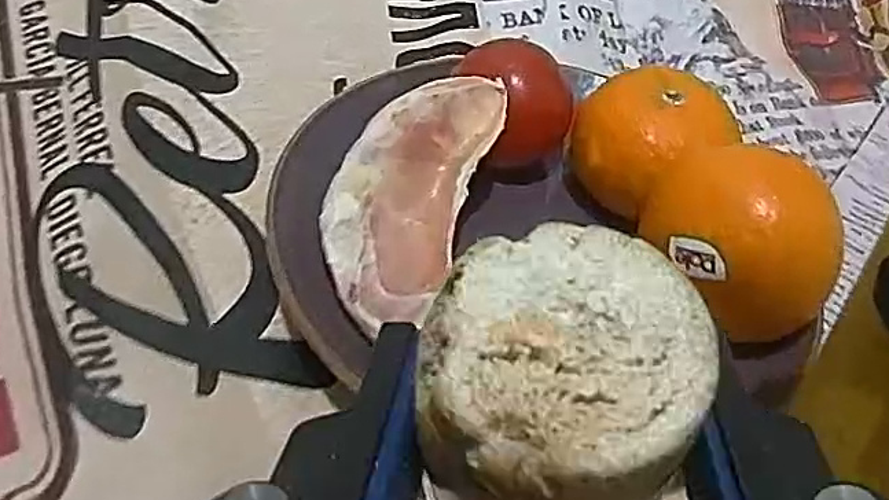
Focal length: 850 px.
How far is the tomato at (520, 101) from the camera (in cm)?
31.5
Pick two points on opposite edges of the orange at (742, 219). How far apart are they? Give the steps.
True size: about 6.5 cm
Edges: (687, 157), (820, 308)
Size in pixels = sqrt((820 - 687)^2 + (308 - 157)^2) = 201 px
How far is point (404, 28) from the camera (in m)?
0.384
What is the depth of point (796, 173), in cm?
26.0
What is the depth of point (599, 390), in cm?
8.1
